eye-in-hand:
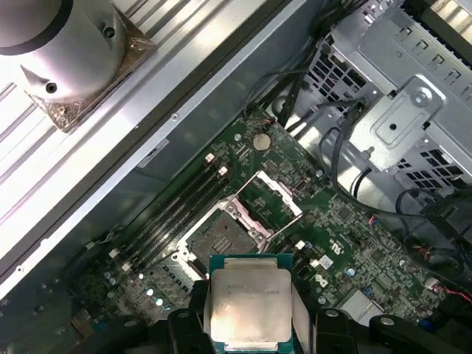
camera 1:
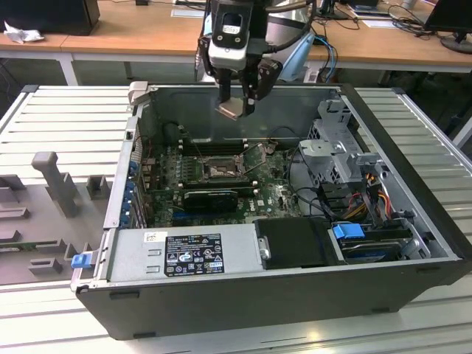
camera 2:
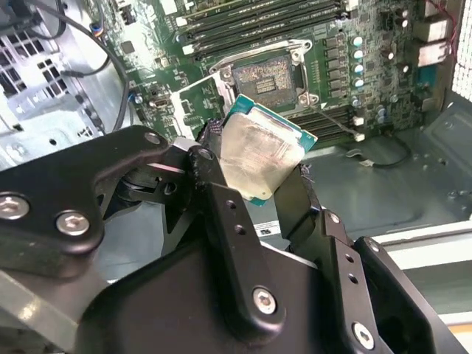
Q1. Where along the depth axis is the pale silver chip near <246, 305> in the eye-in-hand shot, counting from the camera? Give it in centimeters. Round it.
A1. 15

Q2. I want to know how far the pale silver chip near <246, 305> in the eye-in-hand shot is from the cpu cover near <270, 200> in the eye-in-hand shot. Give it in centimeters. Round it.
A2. 18

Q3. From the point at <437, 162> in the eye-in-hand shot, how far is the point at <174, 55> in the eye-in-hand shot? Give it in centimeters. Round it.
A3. 32

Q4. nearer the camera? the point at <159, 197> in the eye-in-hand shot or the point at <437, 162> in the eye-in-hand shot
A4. point at <437, 162> in the eye-in-hand shot

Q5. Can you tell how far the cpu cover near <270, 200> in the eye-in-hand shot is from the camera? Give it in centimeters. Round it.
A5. 33

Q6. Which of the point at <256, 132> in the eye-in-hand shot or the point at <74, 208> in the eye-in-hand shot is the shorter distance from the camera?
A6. point at <74, 208> in the eye-in-hand shot

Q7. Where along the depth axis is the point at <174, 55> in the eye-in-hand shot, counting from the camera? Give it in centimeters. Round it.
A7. 37

